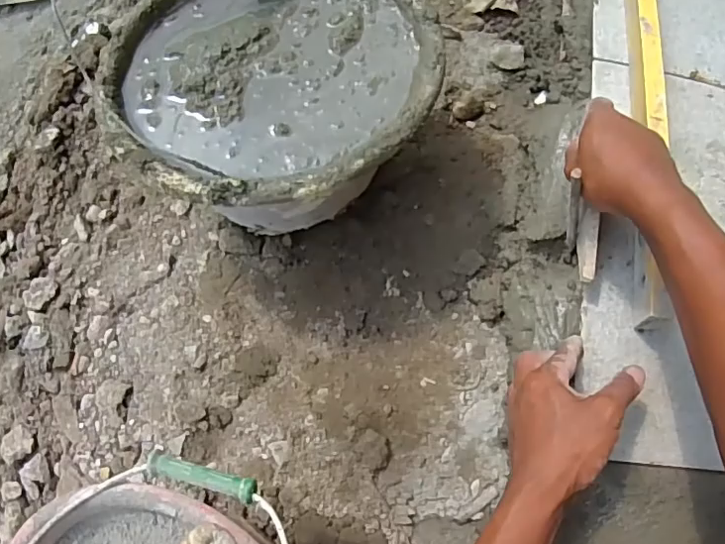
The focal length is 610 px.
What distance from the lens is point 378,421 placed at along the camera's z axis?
22.63 inches

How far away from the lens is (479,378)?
1.896 ft

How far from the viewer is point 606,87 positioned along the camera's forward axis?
568mm

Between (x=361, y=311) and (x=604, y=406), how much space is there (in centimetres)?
28.7

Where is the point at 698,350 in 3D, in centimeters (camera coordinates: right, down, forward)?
(19.5, 4.0, 31.6)

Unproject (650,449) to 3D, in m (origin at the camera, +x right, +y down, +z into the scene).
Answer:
(0.243, 0.145, 0.460)

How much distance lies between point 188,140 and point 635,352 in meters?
0.416

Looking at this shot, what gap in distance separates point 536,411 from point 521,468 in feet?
0.138

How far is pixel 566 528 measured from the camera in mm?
461

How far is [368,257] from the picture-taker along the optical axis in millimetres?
631

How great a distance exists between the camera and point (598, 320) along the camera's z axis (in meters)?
0.496

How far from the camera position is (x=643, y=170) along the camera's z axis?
390 millimetres

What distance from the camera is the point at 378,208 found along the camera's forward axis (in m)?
0.647

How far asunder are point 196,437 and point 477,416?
284 mm

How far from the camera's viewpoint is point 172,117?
0.490 m

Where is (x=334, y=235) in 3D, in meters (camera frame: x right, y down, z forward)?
(-0.030, -0.039, 0.644)
